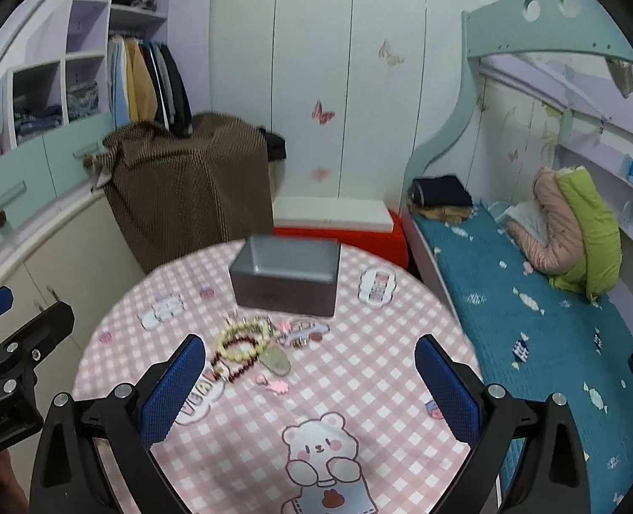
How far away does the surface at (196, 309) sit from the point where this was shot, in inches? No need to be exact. Approximately 14 inches.
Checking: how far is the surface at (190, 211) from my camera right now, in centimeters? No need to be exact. About 73 centimeters.
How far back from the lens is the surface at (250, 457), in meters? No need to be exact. Looks like 0.19 meters.
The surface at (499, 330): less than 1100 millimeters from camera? Yes
